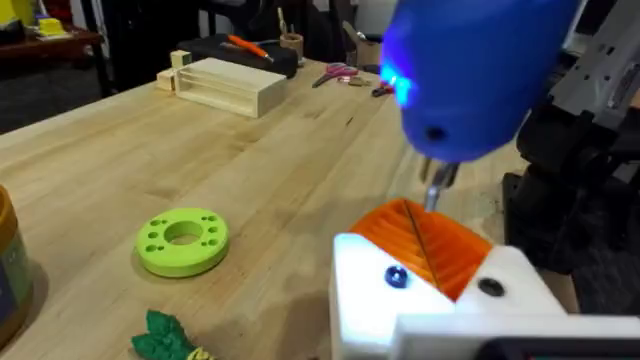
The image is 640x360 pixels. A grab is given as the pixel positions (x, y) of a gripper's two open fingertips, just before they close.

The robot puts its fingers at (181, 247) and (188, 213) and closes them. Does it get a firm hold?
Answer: Yes

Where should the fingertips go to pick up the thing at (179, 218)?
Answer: [[183, 243], [196, 290]]

